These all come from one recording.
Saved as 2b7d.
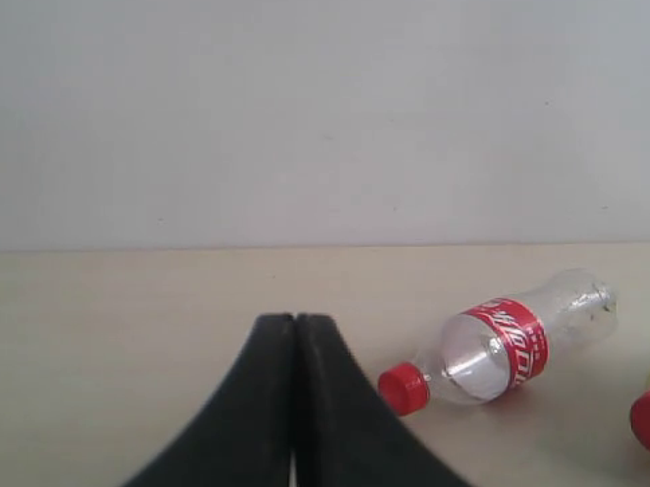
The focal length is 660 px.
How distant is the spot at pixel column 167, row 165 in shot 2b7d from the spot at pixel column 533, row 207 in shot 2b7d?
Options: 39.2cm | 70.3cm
39.2cm
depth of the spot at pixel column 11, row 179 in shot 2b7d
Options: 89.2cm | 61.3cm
61.3cm
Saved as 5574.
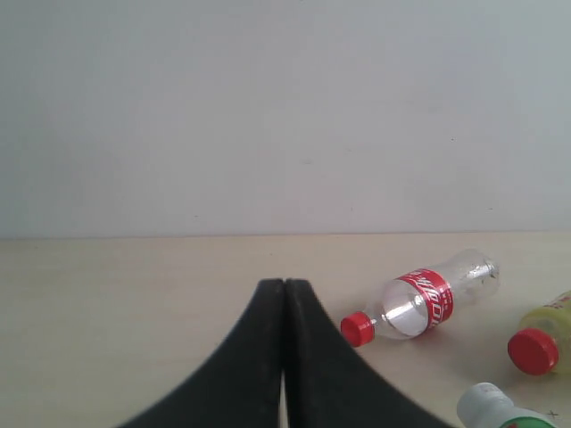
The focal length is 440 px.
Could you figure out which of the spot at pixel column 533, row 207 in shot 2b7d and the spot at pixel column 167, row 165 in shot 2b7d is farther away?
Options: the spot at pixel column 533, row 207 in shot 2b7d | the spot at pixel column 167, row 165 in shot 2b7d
the spot at pixel column 533, row 207 in shot 2b7d
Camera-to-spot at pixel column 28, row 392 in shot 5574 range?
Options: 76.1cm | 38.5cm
38.5cm
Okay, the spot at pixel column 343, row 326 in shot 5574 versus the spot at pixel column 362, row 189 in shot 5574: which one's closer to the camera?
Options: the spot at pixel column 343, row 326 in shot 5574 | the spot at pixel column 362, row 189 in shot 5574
the spot at pixel column 343, row 326 in shot 5574
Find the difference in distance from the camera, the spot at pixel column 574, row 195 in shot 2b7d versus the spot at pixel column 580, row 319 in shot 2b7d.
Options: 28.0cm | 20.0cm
20.0cm
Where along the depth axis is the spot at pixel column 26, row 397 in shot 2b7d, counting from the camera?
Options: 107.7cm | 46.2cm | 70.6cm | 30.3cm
46.2cm
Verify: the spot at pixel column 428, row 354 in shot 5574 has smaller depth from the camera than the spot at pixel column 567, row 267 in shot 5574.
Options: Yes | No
Yes
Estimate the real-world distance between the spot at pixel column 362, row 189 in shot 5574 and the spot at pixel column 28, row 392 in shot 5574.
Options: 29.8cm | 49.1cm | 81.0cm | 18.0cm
49.1cm
